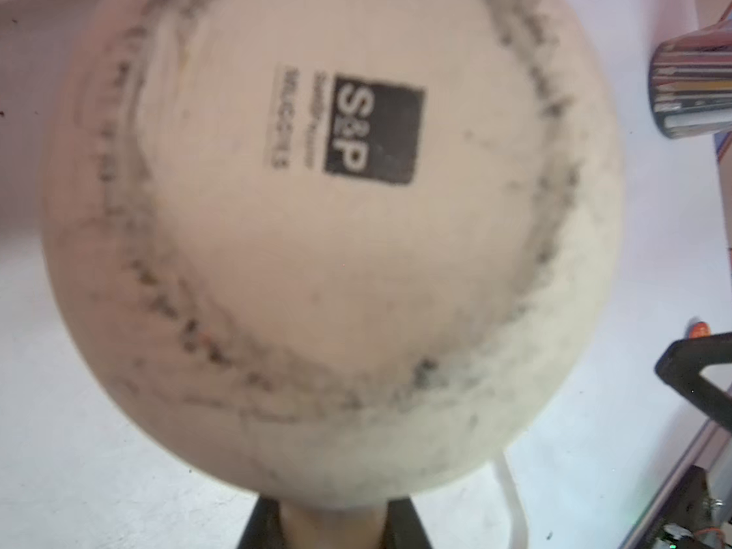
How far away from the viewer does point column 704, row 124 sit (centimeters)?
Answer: I'd estimate 39.7 centimeters.
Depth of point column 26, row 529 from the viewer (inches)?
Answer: Its depth is about 6.0 inches.
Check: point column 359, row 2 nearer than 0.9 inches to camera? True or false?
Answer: false
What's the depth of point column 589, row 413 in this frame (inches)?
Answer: About 14.6 inches.
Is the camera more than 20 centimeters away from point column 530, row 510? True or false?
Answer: true
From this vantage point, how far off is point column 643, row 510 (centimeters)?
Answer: The depth is 43.1 centimeters.
